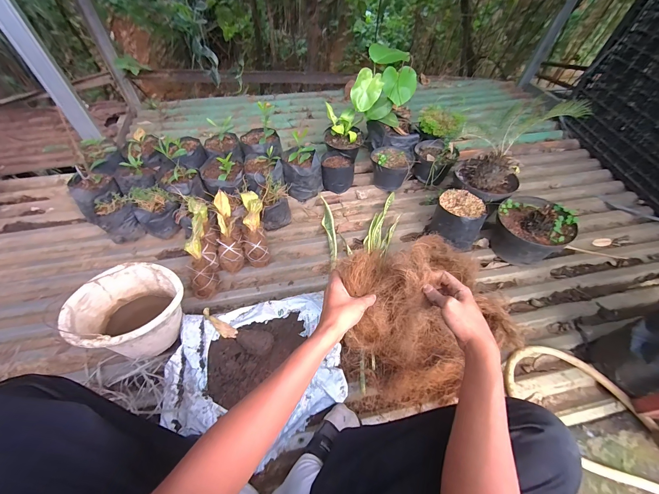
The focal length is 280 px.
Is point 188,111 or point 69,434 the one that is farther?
point 188,111

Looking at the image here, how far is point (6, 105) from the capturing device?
4.756ft

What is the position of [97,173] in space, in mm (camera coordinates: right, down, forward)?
(-815, -258, 995)

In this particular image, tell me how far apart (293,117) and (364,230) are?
87.0cm

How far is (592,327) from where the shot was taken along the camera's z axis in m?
0.822

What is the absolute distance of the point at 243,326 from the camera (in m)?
0.749

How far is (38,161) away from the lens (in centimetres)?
124.1

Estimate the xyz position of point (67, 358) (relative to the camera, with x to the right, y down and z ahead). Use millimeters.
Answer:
(-679, 289, 733)

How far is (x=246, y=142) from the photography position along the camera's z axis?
3.663 feet

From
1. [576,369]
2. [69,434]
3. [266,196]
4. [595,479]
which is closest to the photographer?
[69,434]

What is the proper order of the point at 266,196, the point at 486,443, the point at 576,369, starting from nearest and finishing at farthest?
the point at 486,443
the point at 576,369
the point at 266,196

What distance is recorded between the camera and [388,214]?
108.6 centimetres

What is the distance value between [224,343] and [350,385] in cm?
33.6

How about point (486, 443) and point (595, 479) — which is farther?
point (595, 479)

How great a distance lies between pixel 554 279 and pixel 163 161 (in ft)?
4.698

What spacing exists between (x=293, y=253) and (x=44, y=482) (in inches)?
28.52

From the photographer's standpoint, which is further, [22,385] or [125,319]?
[125,319]

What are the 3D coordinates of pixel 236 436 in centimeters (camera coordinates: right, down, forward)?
(-11.0, 22.5, 33.6)

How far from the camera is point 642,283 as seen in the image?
92.4cm

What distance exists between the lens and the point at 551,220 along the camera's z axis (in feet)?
2.760

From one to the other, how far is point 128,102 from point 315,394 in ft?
5.605

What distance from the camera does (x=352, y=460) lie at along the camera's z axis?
0.486m

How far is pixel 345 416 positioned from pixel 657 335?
69.0 cm
